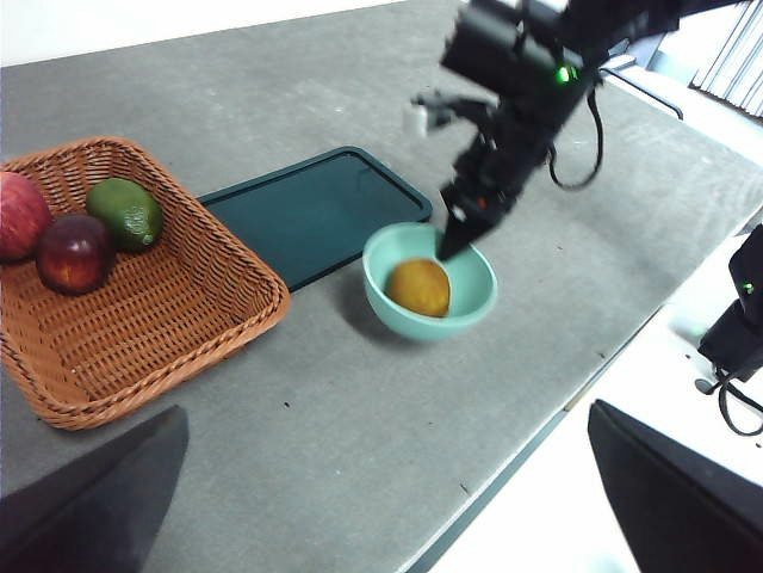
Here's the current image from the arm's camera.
Query: For someone behind the camera facing the same way, is the wicker basket at (179,305) on their left-hand side?
Result: yes
Query: To push the wicker basket at (179,305) off the nearer of the photo's left and right edges, which side of it do I poke, right or left?
Result: right
